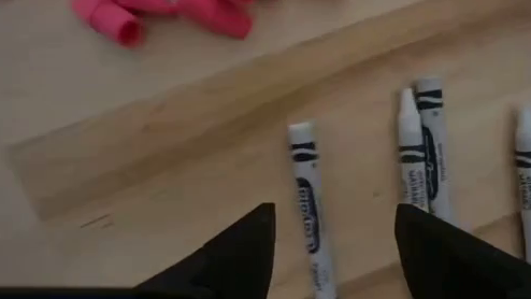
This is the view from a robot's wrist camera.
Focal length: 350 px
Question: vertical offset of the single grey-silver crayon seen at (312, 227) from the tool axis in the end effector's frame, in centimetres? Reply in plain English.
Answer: Viewed through the wrist-mounted camera, the single grey-silver crayon seen at (312, 227) is displaced vertically from the gripper's boresight by 1.3 centimetres down.

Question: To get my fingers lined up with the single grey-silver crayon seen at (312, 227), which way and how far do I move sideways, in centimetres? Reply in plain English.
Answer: Measured sideways from the fingers, the position of the single grey-silver crayon seen at (312, 227) is 0.8 centimetres to the left.

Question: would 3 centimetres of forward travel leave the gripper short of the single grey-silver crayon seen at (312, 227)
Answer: No

